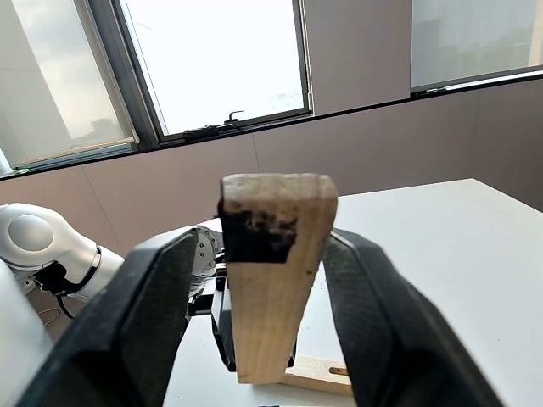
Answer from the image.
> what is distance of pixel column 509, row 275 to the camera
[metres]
0.440 metres
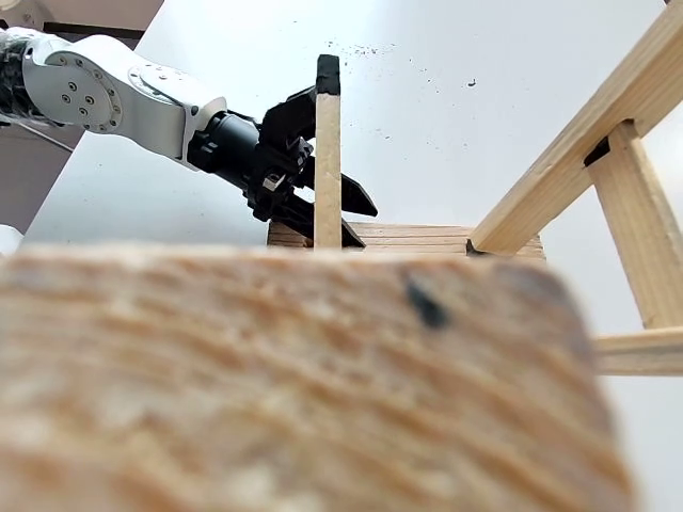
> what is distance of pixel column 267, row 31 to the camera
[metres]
0.401 metres
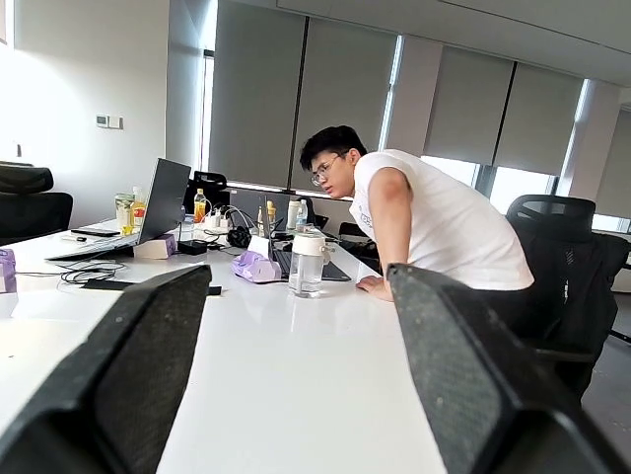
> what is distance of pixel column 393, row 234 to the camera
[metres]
0.745 metres
